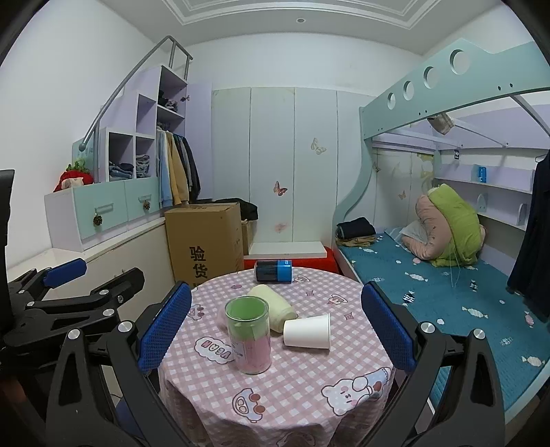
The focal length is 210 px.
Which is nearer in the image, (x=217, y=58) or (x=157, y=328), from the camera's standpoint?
(x=157, y=328)

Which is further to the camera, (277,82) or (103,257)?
(277,82)

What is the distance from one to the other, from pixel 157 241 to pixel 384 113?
1.742m

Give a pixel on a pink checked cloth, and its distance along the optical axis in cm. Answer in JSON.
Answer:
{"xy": [296, 388], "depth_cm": 26.7}

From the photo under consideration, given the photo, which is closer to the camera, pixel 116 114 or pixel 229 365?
pixel 229 365

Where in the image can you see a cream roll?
(273,305)

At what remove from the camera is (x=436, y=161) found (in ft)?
5.478

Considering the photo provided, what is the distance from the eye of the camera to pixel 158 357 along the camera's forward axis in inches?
2.58

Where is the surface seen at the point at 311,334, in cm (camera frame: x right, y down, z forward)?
(6.6, 19.5, 33.7)

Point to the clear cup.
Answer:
[248, 335]

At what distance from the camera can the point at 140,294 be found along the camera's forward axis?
943 mm

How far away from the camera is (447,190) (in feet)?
4.105

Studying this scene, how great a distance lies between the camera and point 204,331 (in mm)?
407

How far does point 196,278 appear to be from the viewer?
131.0 centimetres

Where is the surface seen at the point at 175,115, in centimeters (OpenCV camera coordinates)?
(-84.6, -92.2, 149.4)

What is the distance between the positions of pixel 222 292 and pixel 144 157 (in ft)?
3.831

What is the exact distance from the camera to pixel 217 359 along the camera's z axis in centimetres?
33.0

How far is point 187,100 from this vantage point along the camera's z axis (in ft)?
5.247

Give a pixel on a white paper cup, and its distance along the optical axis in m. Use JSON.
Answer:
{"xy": [307, 331], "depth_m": 0.341}

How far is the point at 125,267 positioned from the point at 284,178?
1.436 m

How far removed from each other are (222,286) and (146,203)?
0.921 metres

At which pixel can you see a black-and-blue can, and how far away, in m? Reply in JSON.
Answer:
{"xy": [273, 271], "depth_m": 0.613}
